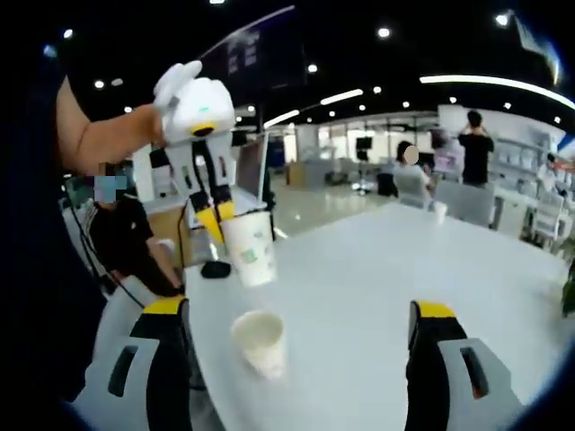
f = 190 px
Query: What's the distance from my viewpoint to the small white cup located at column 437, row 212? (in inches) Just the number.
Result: 29.5
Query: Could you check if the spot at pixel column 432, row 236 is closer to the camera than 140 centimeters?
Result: yes
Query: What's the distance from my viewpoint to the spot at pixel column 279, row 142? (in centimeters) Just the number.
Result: 541.5
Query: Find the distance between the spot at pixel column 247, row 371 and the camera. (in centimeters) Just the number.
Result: 23.5
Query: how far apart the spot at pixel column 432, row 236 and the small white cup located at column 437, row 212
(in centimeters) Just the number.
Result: 20.4
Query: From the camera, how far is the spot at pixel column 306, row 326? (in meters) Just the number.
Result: 0.336
